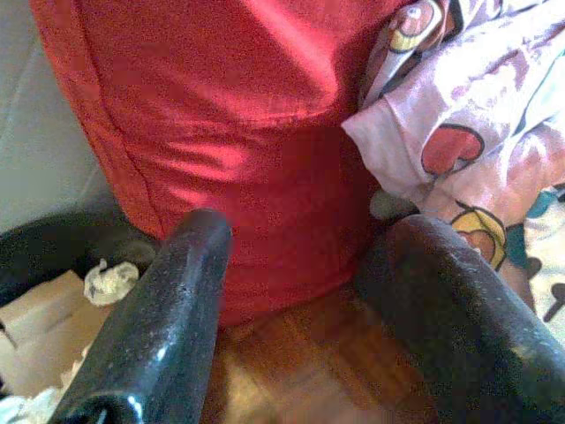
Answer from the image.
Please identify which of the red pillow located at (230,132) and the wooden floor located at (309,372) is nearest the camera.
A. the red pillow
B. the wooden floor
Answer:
A
